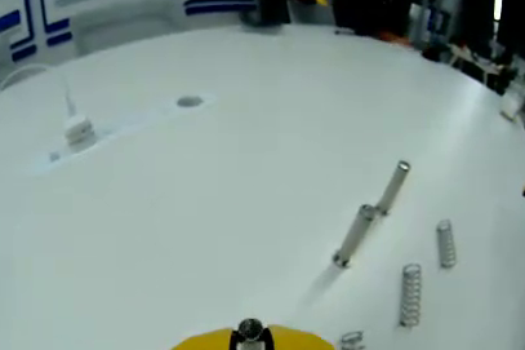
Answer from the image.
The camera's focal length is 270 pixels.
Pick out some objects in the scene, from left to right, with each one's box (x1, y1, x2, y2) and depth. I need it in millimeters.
white power plug: [64, 114, 97, 150]; 272 mm
metal spring: [400, 263, 422, 327]; 188 mm
metal spring: [437, 220, 457, 269]; 210 mm

